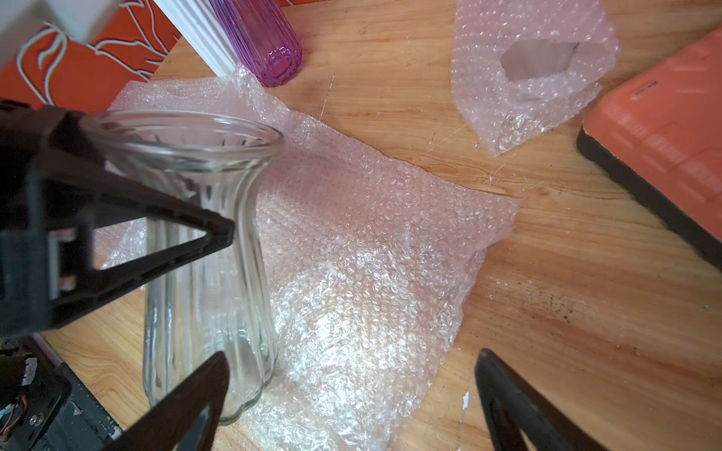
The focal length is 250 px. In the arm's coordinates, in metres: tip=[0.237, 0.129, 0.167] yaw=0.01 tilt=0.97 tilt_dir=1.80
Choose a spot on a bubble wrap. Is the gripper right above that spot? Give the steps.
Bubble wrap: pixel (377, 237)
Where the gripper would land: (406, 361)
Error right in the picture ≈ -0.022 m
Error up in the picture ≈ 0.114 m
Picture right, in the arm's axes = (cos(yaw), sin(yaw)) = (cos(0.01), sin(0.01)) = (1.000, 0.010)
Picture up, in the arm's axes = (-sin(yaw), cos(yaw)) = (-0.010, 1.000)
Move = error right × picture right + error up × picture up = -0.022 × (1.000, 0.010) + 0.114 × (-0.010, 1.000) = (-0.023, 0.114) m
Goal = tip + move = (0.237, 0.129) + (-0.023, 0.114) = (0.214, 0.243) m
Length of the move = √((-0.023)² + 0.114²) = 0.116 m
Lined up (within 0.02 m)? 0.116 ≥ 0.02, so no
